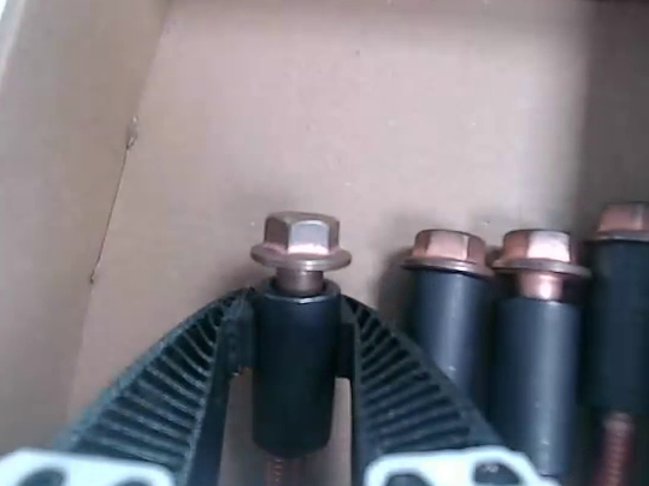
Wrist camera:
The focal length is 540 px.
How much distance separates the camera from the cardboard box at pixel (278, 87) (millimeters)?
About 156 millimeters
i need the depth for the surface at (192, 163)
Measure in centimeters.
About 15.5 centimeters
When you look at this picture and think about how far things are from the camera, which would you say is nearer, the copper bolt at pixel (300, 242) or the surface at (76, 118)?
The copper bolt at pixel (300, 242)
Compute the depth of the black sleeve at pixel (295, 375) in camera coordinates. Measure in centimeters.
About 11.7 centimeters
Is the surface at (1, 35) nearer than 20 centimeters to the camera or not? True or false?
True
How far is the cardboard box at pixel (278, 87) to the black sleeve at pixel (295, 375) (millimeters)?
About 84 millimeters
